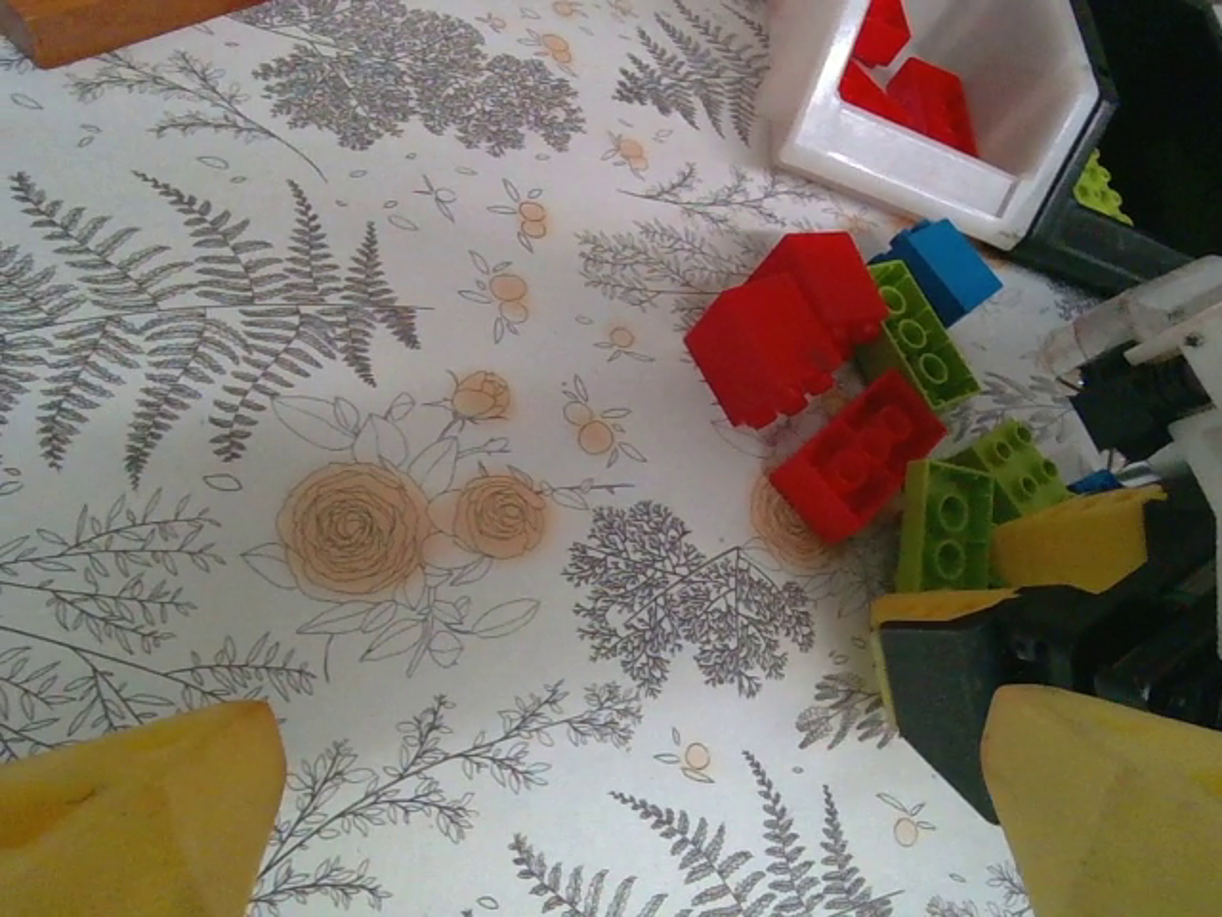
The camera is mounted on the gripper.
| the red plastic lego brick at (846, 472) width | 0.034 meters |
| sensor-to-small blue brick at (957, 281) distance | 0.298 meters |
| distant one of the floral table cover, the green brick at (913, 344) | the green brick |
